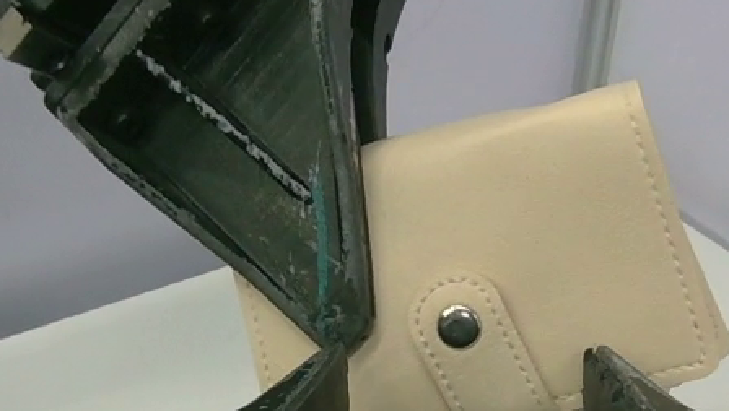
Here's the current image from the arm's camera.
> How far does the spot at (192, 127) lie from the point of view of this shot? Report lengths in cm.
17.3 cm
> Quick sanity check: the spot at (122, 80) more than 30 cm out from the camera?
no
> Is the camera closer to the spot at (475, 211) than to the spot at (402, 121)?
yes
